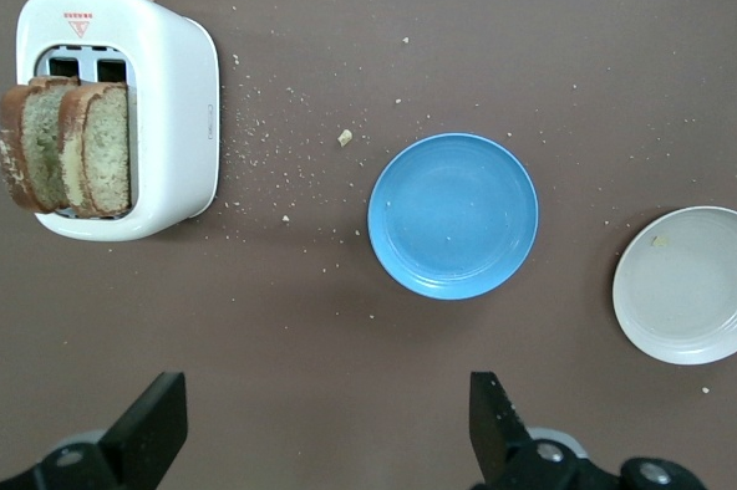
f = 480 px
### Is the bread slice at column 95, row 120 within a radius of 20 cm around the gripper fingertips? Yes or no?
No

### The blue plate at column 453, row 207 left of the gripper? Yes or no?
No

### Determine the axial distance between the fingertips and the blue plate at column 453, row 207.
Around 16.4 in

